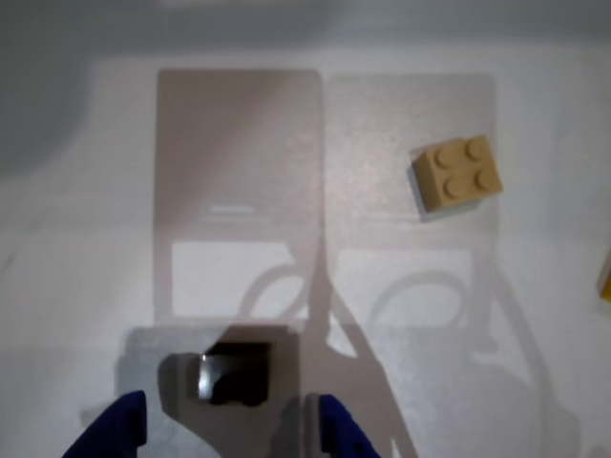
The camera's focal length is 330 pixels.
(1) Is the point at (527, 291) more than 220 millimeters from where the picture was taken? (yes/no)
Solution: No.
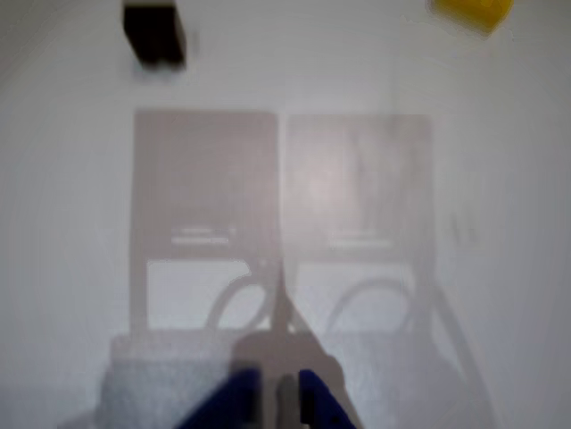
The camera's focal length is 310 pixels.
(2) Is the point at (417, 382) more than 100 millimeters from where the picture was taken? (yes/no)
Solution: Yes.
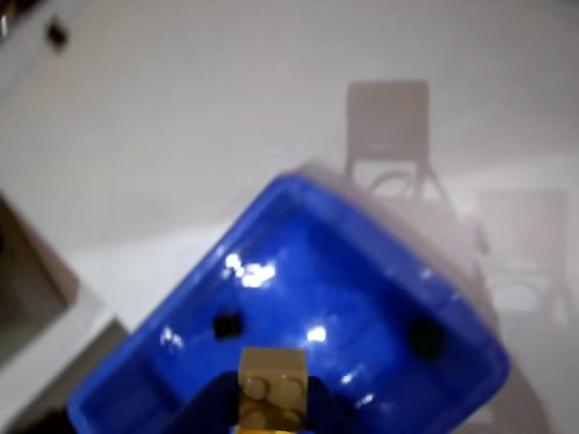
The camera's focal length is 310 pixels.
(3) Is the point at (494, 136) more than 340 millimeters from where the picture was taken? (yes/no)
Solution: No.
